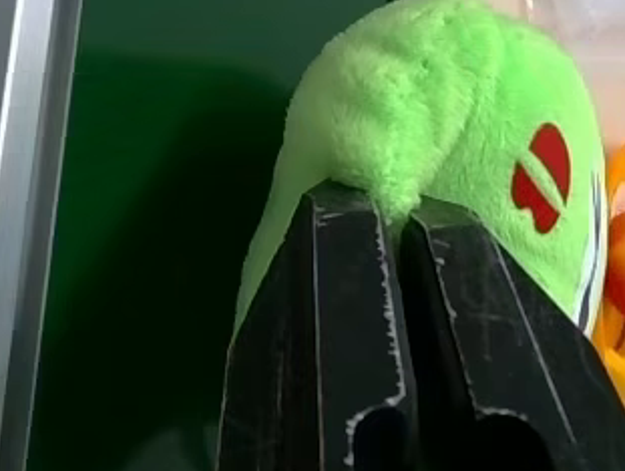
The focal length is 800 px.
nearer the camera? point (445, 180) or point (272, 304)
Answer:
point (272, 304)
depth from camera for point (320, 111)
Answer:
about 10.4 cm
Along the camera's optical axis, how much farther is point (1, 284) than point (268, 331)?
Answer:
about 2.9 cm
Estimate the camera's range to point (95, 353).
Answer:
about 11.3 cm
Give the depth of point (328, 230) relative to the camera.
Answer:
about 8.5 cm
